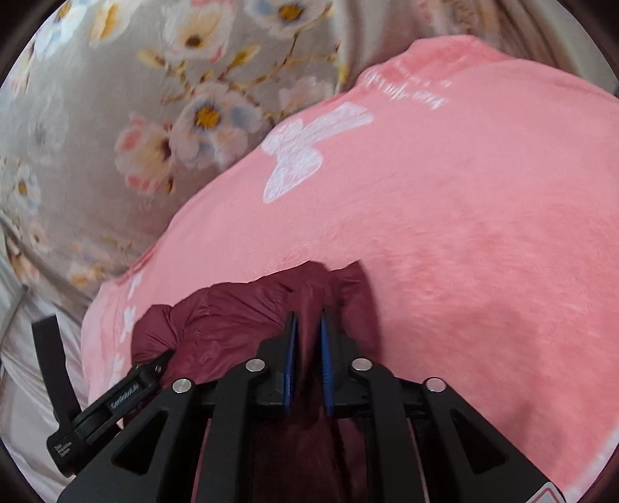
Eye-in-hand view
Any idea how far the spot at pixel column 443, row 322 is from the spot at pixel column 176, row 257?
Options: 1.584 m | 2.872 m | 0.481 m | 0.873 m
0.481 m

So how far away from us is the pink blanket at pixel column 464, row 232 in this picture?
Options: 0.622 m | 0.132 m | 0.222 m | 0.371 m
0.132 m

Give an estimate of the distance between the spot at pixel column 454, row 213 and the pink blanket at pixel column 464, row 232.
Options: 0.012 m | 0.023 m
0.023 m

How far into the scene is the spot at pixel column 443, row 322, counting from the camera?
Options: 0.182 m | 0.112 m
0.112 m

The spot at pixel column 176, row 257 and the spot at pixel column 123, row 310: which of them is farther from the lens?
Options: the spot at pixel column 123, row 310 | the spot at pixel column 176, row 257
the spot at pixel column 123, row 310

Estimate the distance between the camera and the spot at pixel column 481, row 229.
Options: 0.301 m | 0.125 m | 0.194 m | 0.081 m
0.125 m

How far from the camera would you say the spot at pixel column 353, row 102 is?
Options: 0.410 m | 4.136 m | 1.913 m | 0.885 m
0.410 m

